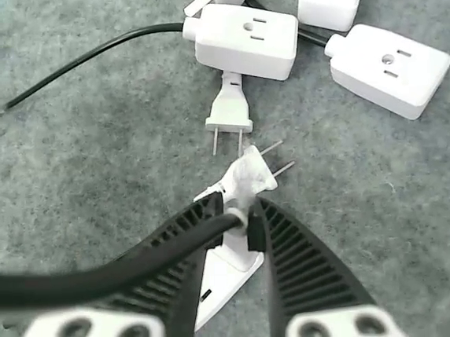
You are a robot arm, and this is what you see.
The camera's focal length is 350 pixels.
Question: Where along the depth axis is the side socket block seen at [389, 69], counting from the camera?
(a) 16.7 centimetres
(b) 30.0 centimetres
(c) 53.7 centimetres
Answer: (a)

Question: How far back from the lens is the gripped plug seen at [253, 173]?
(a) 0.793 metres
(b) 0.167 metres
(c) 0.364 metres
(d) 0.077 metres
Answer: (b)

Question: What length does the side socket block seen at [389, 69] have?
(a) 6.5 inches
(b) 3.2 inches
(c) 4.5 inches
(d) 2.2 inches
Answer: (d)

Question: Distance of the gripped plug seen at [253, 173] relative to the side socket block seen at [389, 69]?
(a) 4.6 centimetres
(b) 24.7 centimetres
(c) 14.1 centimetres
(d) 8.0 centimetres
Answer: (d)

